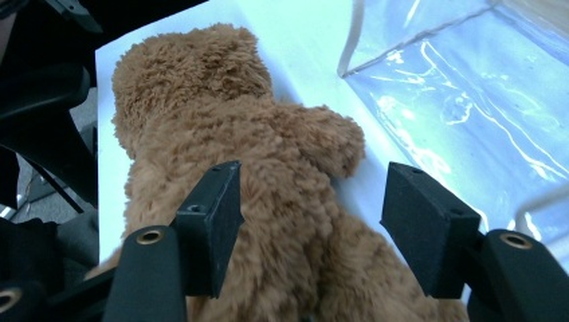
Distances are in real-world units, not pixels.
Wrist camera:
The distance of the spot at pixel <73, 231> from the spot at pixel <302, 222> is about 37.3 centimetres.
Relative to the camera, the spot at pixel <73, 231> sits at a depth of 38.2 centimetres.
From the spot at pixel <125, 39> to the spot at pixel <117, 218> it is 31.9 centimetres.
